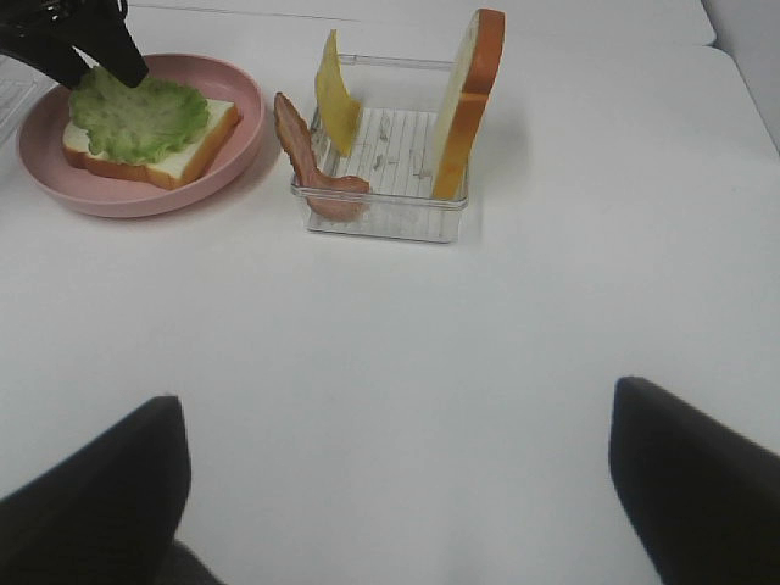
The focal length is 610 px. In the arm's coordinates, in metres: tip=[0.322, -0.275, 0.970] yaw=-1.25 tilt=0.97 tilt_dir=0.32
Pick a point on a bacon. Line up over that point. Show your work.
Bacon: pixel (294, 134)
Going straight down, the gripper lands: below the picture
Error right in the picture ≈ -0.064 m
Error up in the picture ≈ 0.295 m
Picture right, in the arm's axes = (cos(yaw), sin(yaw)) = (cos(-1.25), sin(-1.25)) = (0.315, -0.949)
Picture up, in the arm's axes = (-sin(yaw), cos(yaw)) = (0.949, 0.315)
Move = error right × picture right + error up × picture up = -0.064 × (0.315, -0.949) + 0.295 × (0.949, 0.315) = (0.260, 0.154) m
New position = tip + move = (0.322, -0.275) + (0.260, 0.154) = (0.582, -0.121) m
Length of the move = √(0.260² + 0.154²) = 0.302 m
Lined up before the move (within 0.02 m)? 0.302 ≥ 0.02, so no
